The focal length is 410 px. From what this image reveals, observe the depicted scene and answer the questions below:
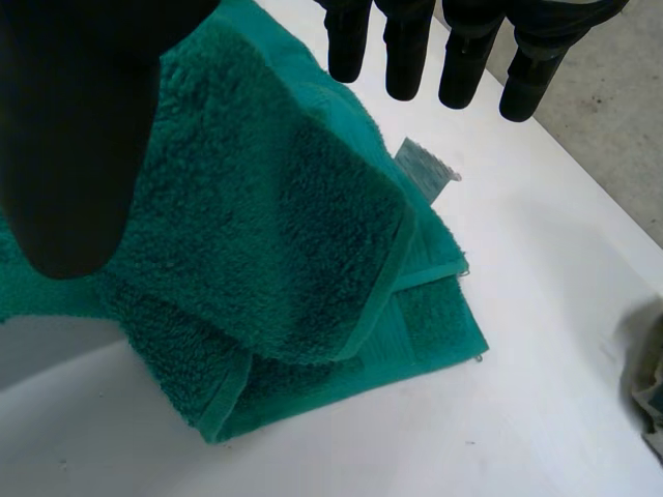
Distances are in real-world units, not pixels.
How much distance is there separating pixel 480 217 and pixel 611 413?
17.3 centimetres

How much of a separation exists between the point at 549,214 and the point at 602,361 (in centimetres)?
17.5

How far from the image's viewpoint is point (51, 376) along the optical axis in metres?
0.150

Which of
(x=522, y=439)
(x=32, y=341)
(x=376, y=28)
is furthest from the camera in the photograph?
(x=376, y=28)

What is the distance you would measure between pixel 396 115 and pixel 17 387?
35.0 centimetres

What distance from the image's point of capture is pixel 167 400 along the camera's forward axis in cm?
16.7

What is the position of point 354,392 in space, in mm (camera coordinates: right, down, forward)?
(13, 71, 196)

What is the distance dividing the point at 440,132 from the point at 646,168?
0.387 metres

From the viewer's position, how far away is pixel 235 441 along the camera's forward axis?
16.5cm

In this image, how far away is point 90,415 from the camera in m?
0.149

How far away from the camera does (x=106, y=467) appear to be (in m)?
0.146

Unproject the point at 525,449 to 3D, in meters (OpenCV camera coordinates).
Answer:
(0.111, 0.115, 0.228)

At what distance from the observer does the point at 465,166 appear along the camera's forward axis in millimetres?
401

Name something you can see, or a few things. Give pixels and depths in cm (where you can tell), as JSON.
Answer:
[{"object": "towel", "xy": [268, 228]}, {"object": "small label", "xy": [426, 167], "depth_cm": 26.4}]

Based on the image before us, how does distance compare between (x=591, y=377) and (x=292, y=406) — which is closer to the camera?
(x=292, y=406)

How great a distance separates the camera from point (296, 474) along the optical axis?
0.543ft

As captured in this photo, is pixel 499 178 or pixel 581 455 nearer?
pixel 581 455

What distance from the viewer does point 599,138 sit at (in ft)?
2.016
